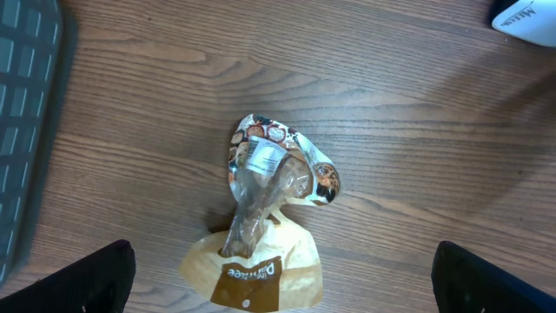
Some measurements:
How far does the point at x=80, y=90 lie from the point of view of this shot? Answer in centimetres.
32.1 cm

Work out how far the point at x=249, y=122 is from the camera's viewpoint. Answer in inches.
12.2 in

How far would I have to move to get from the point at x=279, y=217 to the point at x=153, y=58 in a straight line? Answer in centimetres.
22.8 cm

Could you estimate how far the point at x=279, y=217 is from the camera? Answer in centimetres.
30.2 cm

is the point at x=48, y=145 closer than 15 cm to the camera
No

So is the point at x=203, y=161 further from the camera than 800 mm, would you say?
No

